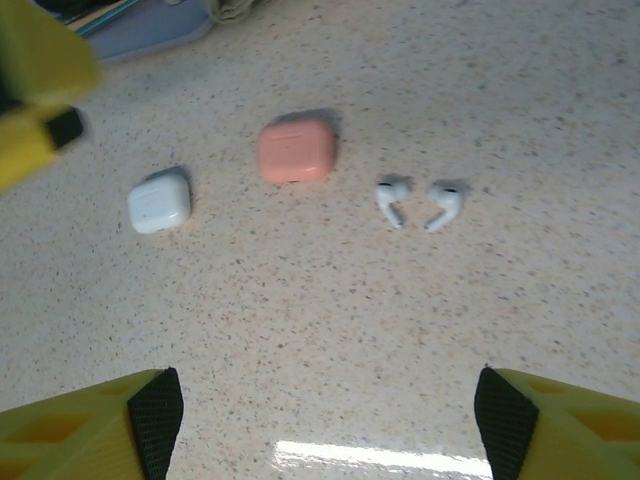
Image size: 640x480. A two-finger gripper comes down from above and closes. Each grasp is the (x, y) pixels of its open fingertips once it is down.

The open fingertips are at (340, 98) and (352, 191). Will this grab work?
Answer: No

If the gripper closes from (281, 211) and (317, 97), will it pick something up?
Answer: Yes

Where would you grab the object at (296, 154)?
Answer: [[300, 112], [300, 197]]

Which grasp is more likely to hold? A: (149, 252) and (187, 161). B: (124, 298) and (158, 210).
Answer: A

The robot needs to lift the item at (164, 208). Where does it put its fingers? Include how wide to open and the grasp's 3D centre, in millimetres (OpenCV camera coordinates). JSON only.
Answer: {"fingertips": [[162, 170], [169, 243]], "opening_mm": 65, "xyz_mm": [-135, -32, 338]}

